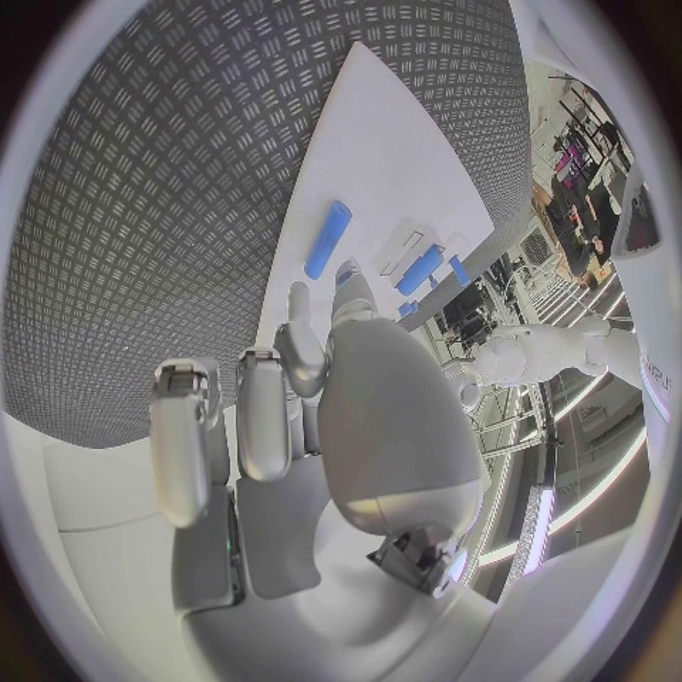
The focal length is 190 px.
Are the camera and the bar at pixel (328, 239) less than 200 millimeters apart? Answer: Yes.
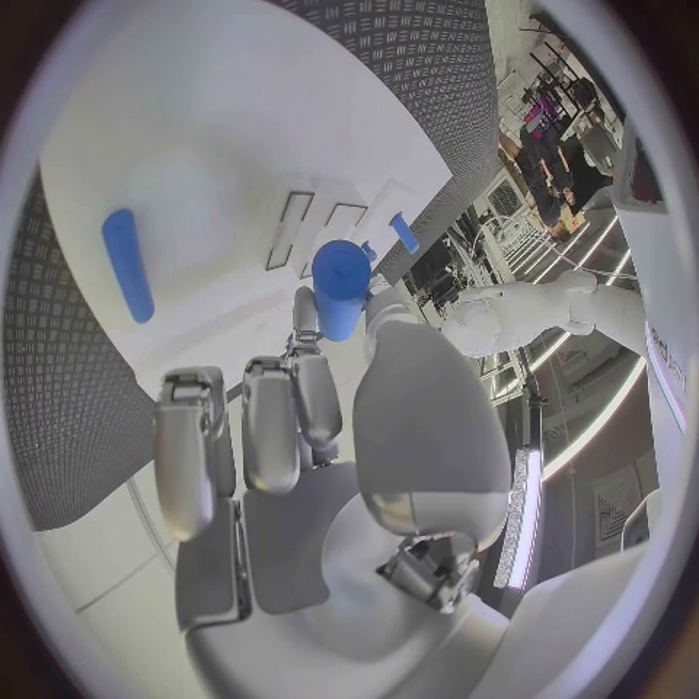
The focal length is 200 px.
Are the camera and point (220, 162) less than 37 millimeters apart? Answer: No.
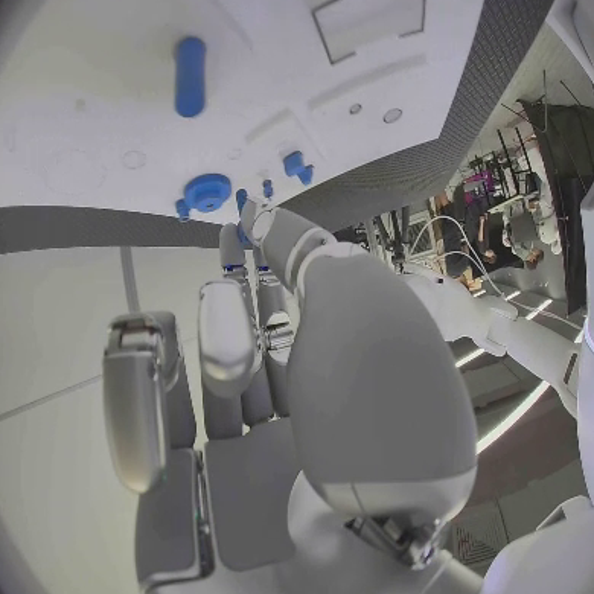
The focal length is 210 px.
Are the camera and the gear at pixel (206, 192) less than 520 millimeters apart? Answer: Yes.
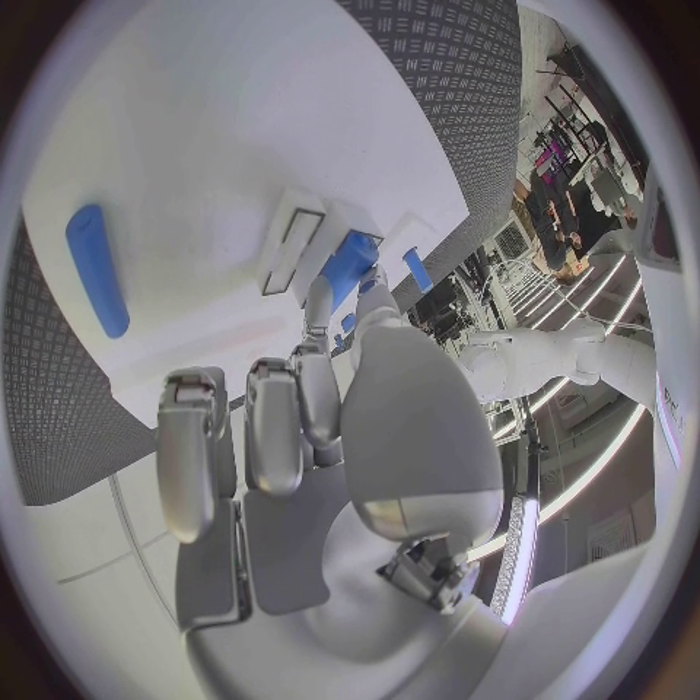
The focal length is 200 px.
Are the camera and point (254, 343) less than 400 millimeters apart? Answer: Yes.
